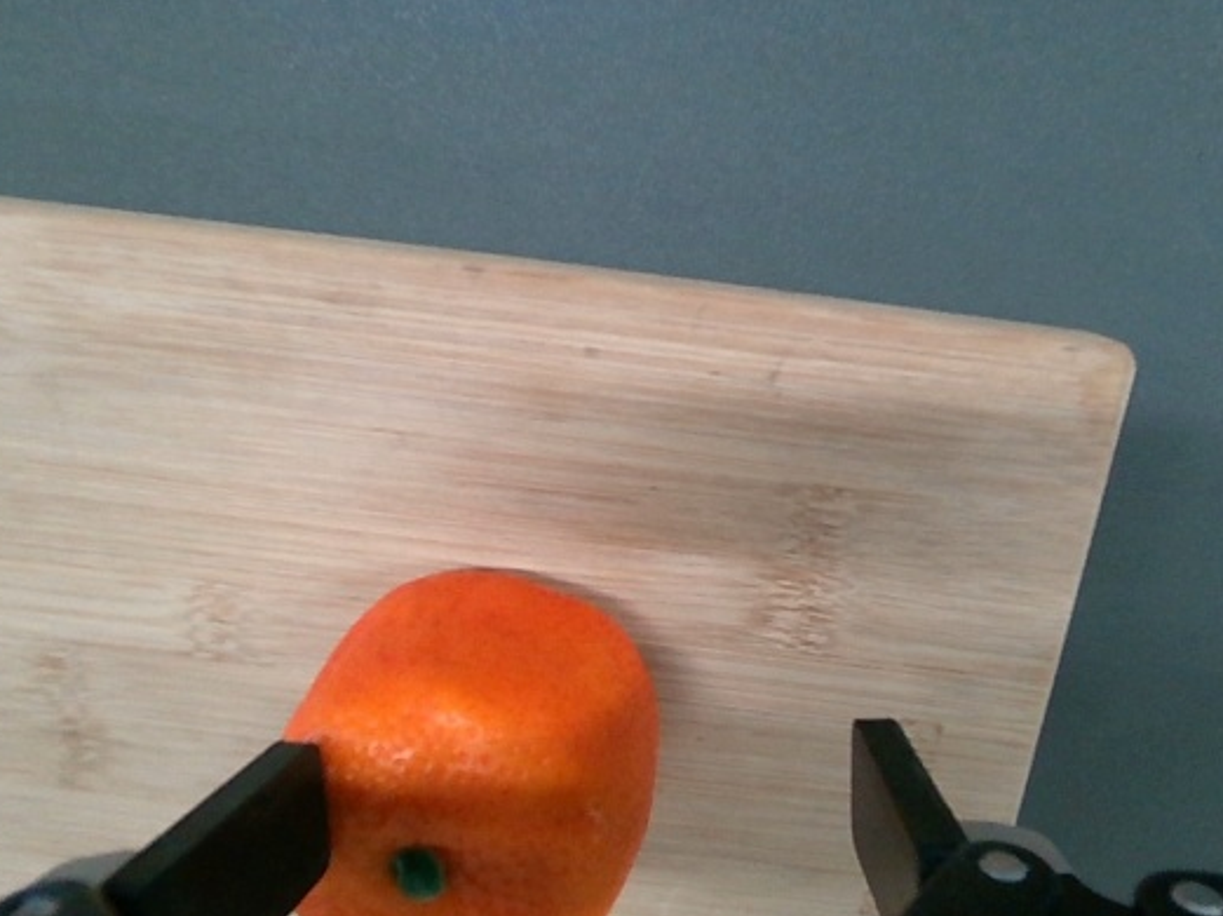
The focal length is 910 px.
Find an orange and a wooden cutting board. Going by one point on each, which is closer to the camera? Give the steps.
Orange: pixel (482, 715), depth ≈ 15.0 cm
Wooden cutting board: pixel (179, 438), depth ≈ 18.4 cm
Depths: 15.0 < 18.4
Answer: orange
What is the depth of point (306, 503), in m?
0.19
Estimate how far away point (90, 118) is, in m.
0.18
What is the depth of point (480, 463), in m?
0.18
